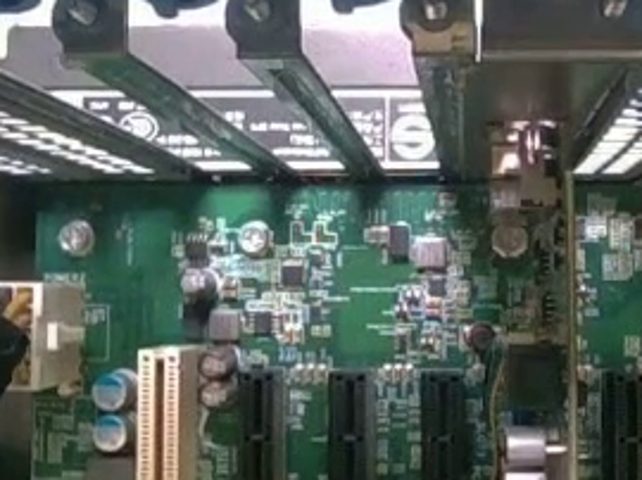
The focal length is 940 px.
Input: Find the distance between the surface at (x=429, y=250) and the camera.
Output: 21.3 cm.
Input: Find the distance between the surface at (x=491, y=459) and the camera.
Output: 20.8 cm.
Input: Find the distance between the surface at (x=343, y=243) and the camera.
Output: 21.8 cm.
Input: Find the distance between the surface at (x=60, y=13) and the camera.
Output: 11.3 cm.
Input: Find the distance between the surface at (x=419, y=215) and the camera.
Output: 21.5 cm.
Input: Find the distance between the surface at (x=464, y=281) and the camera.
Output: 21.3 cm.
